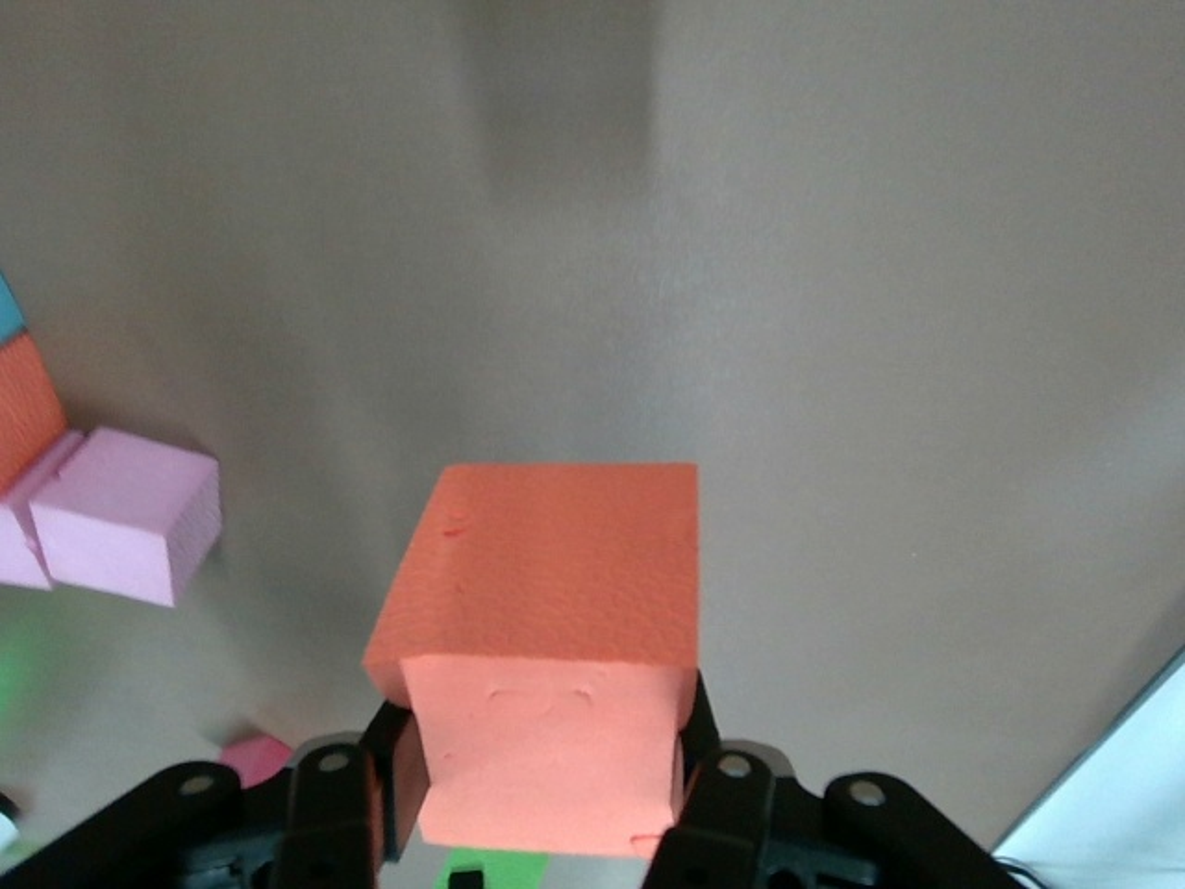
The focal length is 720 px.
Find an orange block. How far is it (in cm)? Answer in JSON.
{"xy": [537, 630], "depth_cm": 12.6}
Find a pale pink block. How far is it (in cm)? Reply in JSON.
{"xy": [130, 517], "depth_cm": 35.0}
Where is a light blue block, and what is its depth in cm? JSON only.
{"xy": [10, 313], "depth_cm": 33.5}
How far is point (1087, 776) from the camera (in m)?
0.55
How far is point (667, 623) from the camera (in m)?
0.13
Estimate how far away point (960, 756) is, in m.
0.54
